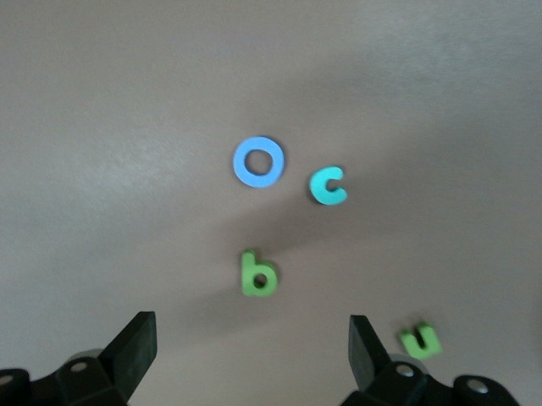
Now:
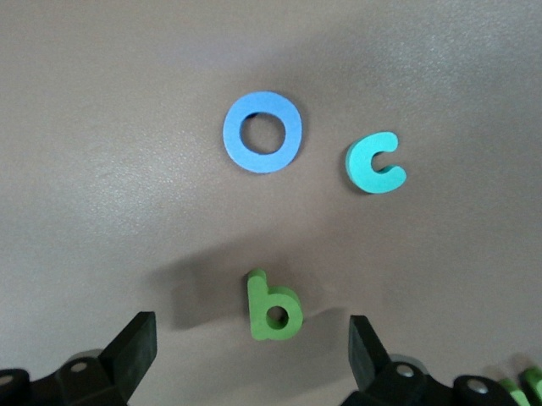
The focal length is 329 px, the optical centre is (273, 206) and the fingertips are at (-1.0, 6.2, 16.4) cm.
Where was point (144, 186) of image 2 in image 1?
[178, 190]
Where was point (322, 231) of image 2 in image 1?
[292, 226]
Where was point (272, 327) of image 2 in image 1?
[256, 287]
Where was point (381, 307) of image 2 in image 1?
[328, 278]
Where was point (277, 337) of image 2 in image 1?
[260, 294]
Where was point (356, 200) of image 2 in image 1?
[314, 208]
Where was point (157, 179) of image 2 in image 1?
[187, 186]
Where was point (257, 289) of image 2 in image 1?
[248, 261]
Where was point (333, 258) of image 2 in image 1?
[298, 243]
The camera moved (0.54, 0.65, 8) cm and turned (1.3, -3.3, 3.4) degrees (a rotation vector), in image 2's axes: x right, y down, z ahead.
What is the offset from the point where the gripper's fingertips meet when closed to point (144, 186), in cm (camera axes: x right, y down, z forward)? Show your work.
Match in image 1: (178, 190)
Lens distortion: small
With the camera's turn undone = (178, 190) rotated by (-1.3, 3.3, -3.4) degrees = (198, 203)
Parallax in x = 198 − 144 = 54 px
Pixels from centre = 198 − 273 = -75 px
Depth = (focal length × move right − pixels from centre × move ahead) / parallax = (329 × 0.54 − (-75) × 8) / 54 = (177.66 − (-600)) / 54 = 777.66 / 54 = 14.4 cm
Right of the camera = (x − centre x) × depth / focal length = (144 − 273) × 14.4 / 329 = -5.6 cm
Down from the camera = (y − centre y) × depth / focal length = (186 − 206) × 14.4 / 329 = -0.9 cm
Offset = (right, down, depth) − fingertips = (-5.6, -0.9, 14.4) − (-1.0, 6.2, 16.4) = (-4.6, -7.1, -2.0) cm
Between the fingers? no
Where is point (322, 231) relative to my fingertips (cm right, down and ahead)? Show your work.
Match in image 1: (292, 226)
Lens distortion: small
With the camera's turn undone = (292, 226) rotated by (-1.3, 3.3, -3.4) degrees = (313, 232)
Parallax in x = 313 − 322 = -9 px, too small to triangulate
Depth ≈ 14.9 cm
Right of the camera = (x − centre x) × depth / focal length = (322 − 273) × 14.9 / 329 = 2.2 cm
Down from the camera = (y − centre y) × depth / focal length = (231 − 206) × 14.9 / 329 = 1.1 cm
Offset = (right, down, depth) − fingertips = (2.2, 1.1, 14.9) − (-1.0, 6.2, 16.4) = (3.2, -5.1, -1.5) cm
Between the fingers? no
